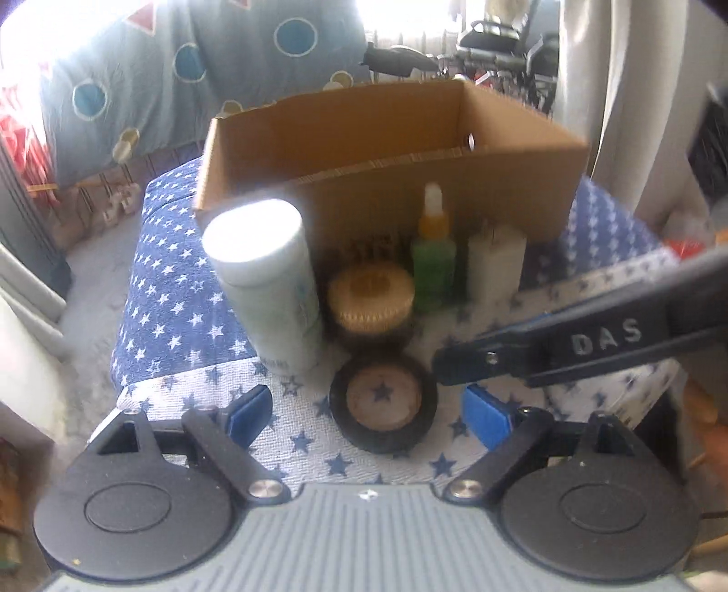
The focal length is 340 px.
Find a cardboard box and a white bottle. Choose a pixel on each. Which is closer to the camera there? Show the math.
Cardboard box: pixel (352, 157), depth: about 40.9 cm
White bottle: pixel (256, 249), depth: about 15.5 cm
Compare the depths: 15.5 < 40.9
Closer to the camera: white bottle
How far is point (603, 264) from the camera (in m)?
0.299
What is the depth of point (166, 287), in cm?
30.5
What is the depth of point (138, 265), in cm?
34.4
